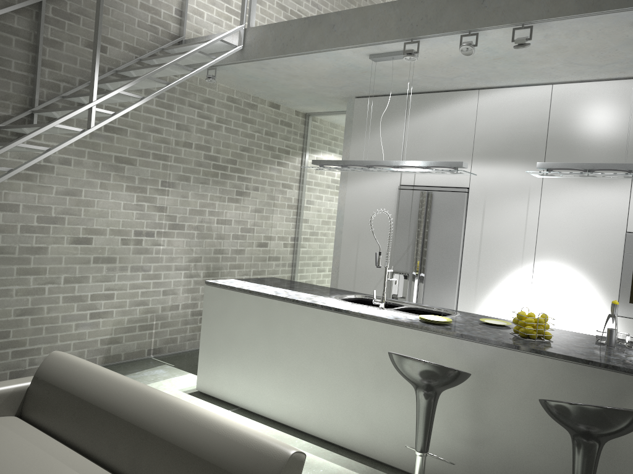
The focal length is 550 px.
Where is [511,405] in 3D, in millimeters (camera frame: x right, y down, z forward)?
(1126, 973, 3166)

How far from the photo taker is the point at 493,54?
426cm

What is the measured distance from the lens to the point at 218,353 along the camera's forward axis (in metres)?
4.61

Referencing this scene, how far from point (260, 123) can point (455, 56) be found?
2.91m

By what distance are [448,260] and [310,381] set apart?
2.08m

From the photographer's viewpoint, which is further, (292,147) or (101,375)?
(292,147)

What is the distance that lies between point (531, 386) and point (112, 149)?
4.08 metres

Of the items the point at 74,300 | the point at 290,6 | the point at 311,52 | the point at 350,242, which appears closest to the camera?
the point at 311,52

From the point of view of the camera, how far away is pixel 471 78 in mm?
4980

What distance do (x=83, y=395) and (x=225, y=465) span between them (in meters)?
1.03

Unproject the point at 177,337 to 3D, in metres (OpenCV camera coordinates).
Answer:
(-1.51, 1.10, 5.96)

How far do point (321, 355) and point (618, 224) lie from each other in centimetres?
271

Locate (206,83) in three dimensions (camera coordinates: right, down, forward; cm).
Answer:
(-120, -167, 595)

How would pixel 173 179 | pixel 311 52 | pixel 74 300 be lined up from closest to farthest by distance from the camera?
pixel 311 52
pixel 74 300
pixel 173 179

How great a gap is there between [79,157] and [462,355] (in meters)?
3.66

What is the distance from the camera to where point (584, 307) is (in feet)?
15.4

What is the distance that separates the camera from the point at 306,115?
736 centimetres

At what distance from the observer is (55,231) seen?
4769 millimetres

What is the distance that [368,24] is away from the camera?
429 cm

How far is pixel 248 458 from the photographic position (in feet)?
6.98

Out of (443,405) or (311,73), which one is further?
(311,73)

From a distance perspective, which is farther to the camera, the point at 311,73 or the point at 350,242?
the point at 350,242

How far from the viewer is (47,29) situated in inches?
179
